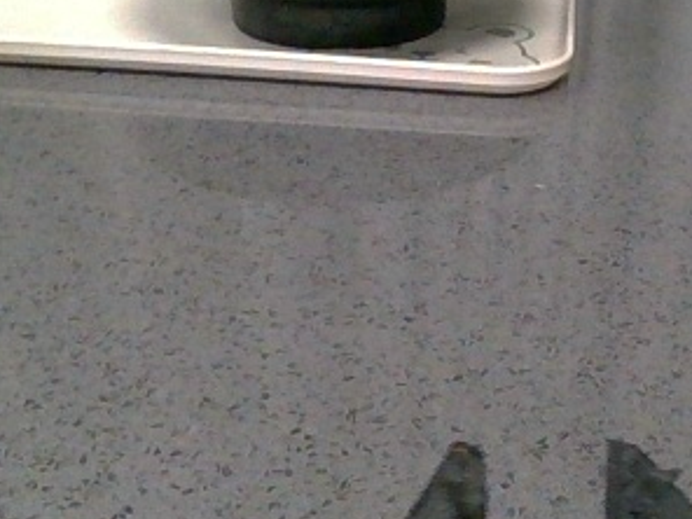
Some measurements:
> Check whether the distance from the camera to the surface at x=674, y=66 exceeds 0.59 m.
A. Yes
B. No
B
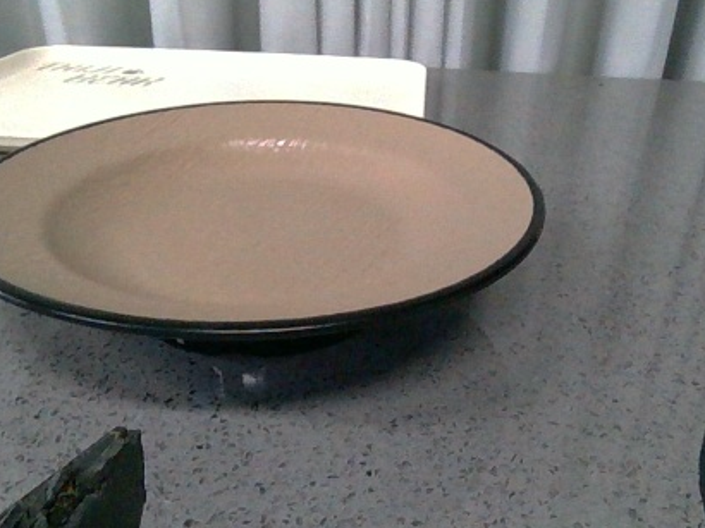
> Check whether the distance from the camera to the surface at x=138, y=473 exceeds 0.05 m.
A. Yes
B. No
A
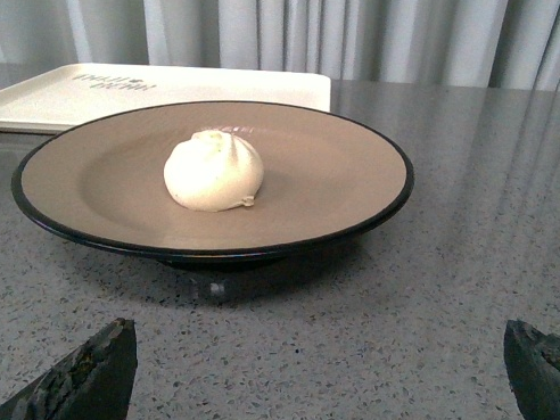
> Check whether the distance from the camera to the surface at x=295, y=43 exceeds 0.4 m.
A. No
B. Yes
B
